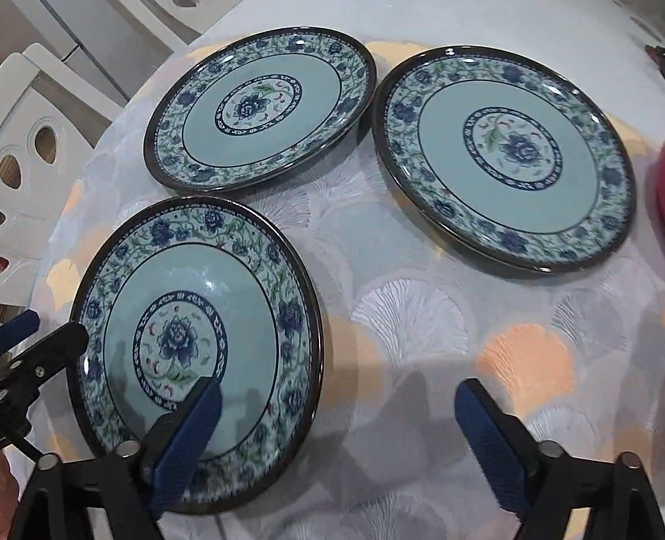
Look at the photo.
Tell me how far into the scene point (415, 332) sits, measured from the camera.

12.7 centimeters

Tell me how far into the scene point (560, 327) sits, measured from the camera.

11.4 centimeters

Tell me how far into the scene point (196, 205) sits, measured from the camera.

16.1 centimeters

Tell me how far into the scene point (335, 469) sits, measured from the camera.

11.3 centimeters

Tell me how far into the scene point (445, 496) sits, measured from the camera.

10.1 centimeters

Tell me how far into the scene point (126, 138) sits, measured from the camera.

21.5 centimeters

